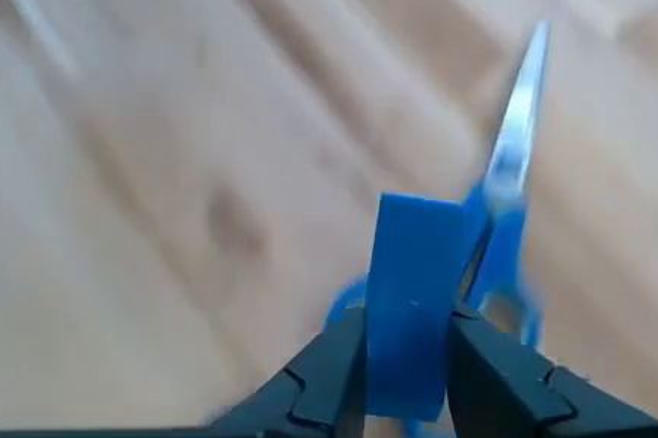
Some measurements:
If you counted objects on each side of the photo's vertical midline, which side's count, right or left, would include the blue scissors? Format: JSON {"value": "right"}
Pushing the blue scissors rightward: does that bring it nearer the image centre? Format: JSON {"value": "no"}
